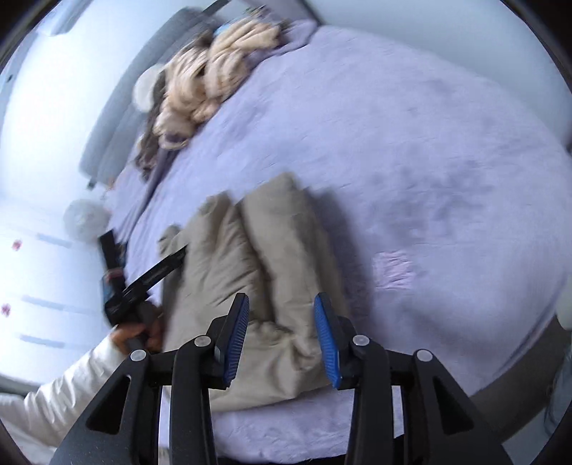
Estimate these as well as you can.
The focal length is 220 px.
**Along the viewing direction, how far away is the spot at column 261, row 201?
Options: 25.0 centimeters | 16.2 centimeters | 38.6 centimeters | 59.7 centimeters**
25.0 centimeters

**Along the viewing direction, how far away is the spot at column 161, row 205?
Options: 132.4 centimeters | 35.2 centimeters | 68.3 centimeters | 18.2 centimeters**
68.3 centimeters

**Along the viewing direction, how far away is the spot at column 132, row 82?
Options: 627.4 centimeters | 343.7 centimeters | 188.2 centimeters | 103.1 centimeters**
103.1 centimeters

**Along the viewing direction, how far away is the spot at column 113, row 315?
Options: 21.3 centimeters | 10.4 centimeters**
21.3 centimeters

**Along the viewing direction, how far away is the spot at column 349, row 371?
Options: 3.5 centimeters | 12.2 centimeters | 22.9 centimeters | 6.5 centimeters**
6.5 centimeters

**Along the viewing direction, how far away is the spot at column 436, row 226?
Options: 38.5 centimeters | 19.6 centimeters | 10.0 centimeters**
19.6 centimeters

